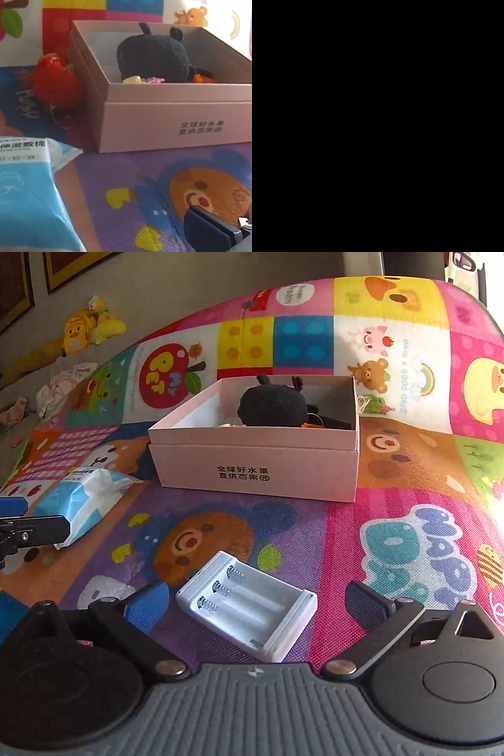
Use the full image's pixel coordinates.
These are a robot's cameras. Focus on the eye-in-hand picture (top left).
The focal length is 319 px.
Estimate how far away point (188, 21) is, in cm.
50.4
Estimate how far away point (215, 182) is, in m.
0.26
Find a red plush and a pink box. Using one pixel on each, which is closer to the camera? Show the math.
Red plush: pixel (57, 81), depth ≈ 30.9 cm
Pink box: pixel (173, 114), depth ≈ 26.6 cm
Comparison: 26.6 < 30.9
Closer to the camera: pink box
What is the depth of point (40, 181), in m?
0.19
